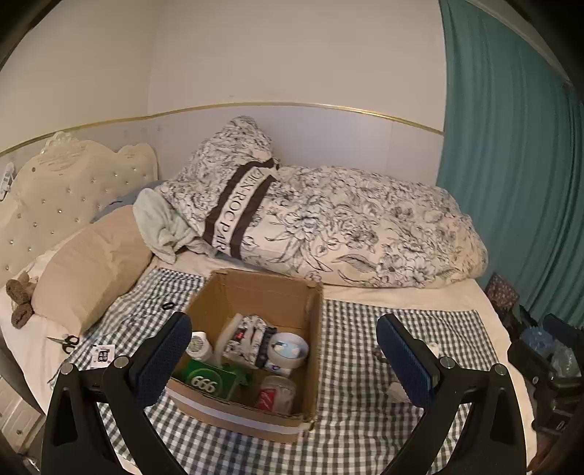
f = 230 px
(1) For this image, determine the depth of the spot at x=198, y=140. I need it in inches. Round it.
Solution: 52
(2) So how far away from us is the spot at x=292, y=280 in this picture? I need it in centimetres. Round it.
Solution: 44
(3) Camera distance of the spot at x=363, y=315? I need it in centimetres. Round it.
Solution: 55
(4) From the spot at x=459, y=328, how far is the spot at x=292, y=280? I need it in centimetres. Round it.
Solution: 51
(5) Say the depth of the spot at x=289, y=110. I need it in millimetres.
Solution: 1111
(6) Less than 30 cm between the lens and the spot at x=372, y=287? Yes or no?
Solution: No
